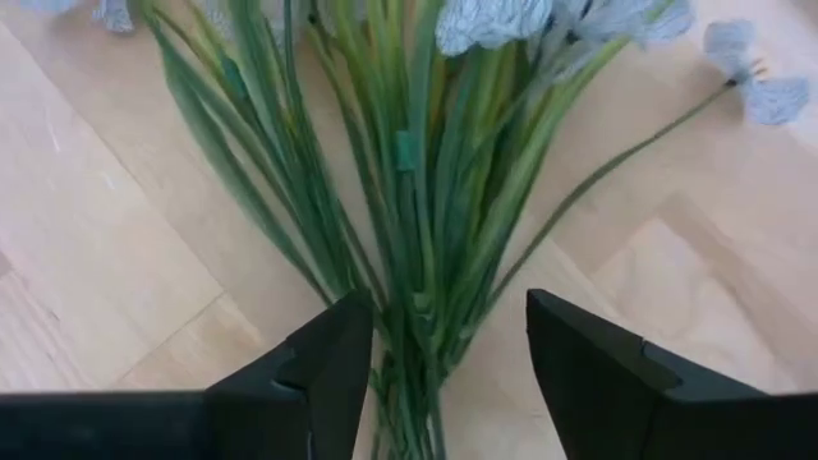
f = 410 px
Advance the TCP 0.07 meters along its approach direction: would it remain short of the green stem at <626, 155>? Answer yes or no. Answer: no
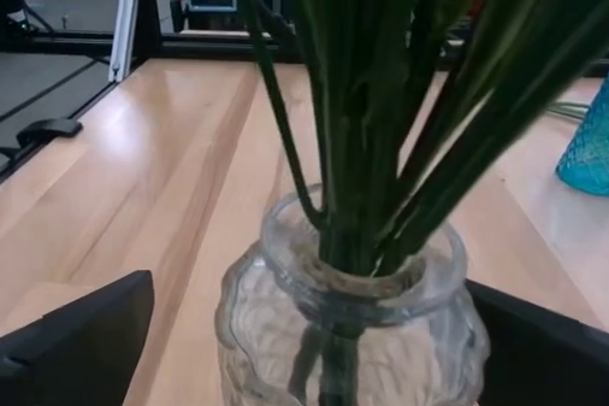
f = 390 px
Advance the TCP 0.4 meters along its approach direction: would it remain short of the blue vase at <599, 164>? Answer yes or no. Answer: no
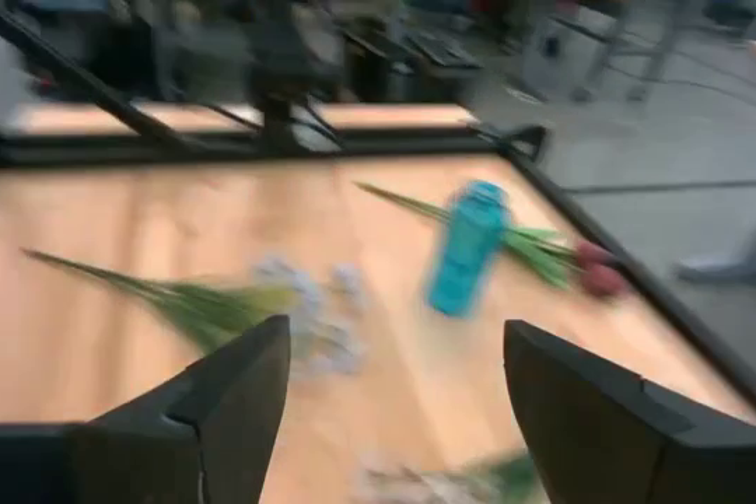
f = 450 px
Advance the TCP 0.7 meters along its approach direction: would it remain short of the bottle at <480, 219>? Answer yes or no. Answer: no
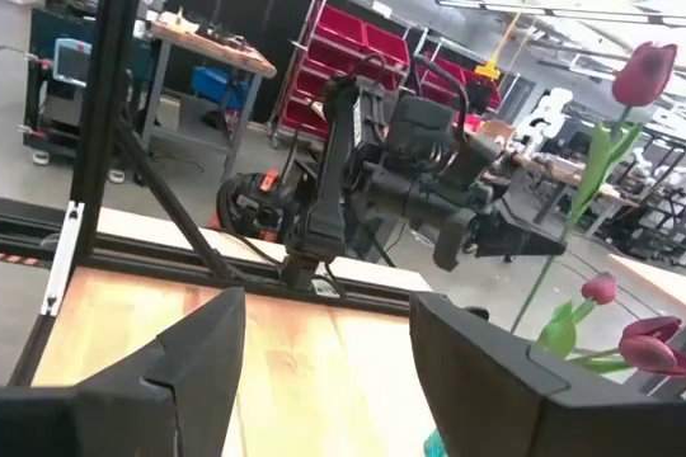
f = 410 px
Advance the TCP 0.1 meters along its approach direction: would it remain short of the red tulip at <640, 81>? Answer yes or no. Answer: yes
